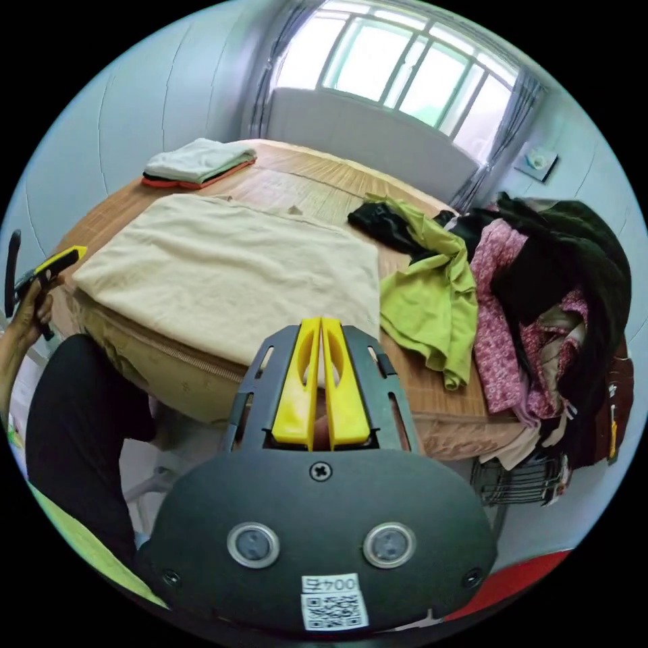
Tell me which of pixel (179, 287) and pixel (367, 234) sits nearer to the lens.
I'd say pixel (179, 287).
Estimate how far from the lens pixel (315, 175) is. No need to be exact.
Around 831 mm.
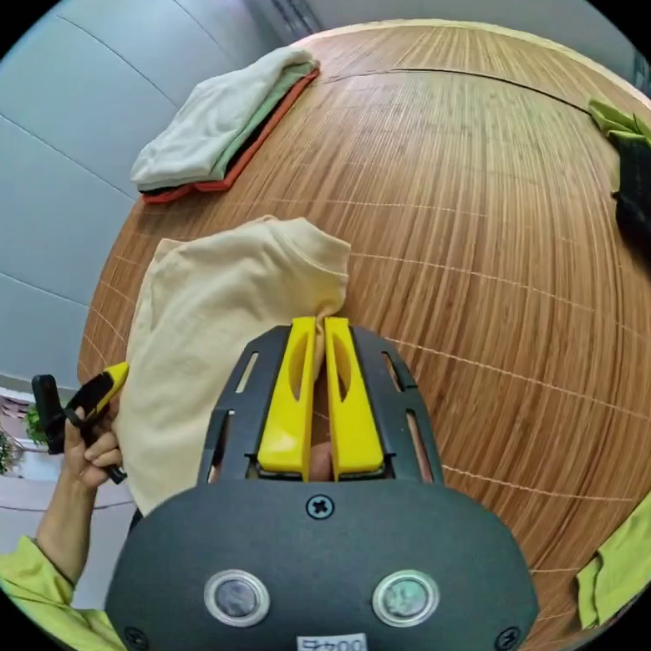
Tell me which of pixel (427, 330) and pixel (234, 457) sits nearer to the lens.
I'd say pixel (234, 457).
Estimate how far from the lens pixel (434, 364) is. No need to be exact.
Around 184 mm.
